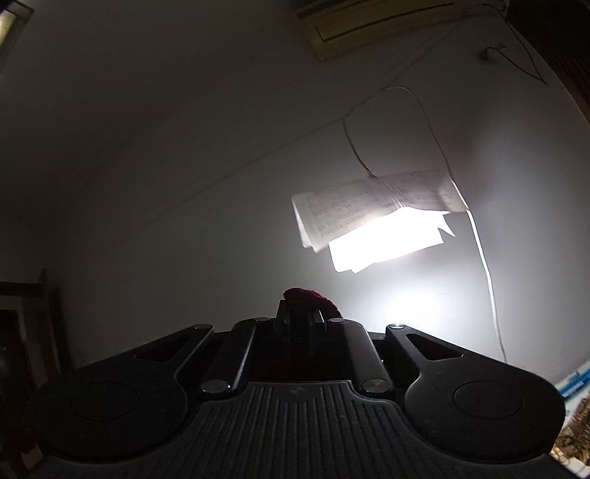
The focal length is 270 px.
Prompt: how far the surface at (227, 321) from the surface at (272, 9)
Use mm. No need to be exact. Tell me briefly.
Response: I get 1321mm.

Prompt: By what amount is the surface at (69, 273) deeper than the surface at (450, 104)? Use mm. No need to be exact. Tell me briefly.
Response: Close to 813mm.

Prompt: Find the distance between the surface at (343, 294) and the camera. Use mm. No need to be exact. Tell me briefly.
Response: It's roughly 868mm from the lens.

Prompt: Work out how far the surface at (363, 98) is from the surface at (127, 33). Use mm. No need to be exact. Tell me briefly.
Response: About 1021mm, straight-line.

Prompt: For this image, determine the depth of the surface at (363, 98). Use mm. No need to be exact. Tell me briefly.
Response: About 865mm.

Prompt: Camera-to-surface at (127, 33) range? Use mm. No need to be exact. Tell me briefly.
Response: Somewhere near 733mm.

Prompt: Along the viewing direction, how far away is the surface at (272, 9)? Use mm. No need to be exact. Tell me briefly.
Response: That's 854mm.

